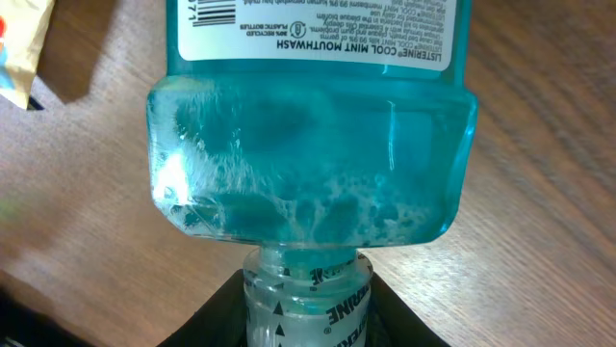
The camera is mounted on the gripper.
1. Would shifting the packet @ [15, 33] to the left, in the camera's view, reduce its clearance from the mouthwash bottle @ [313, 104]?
no
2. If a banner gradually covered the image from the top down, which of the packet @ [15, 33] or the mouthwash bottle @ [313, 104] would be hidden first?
the packet
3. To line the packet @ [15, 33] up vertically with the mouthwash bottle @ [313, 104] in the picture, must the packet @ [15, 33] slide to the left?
no
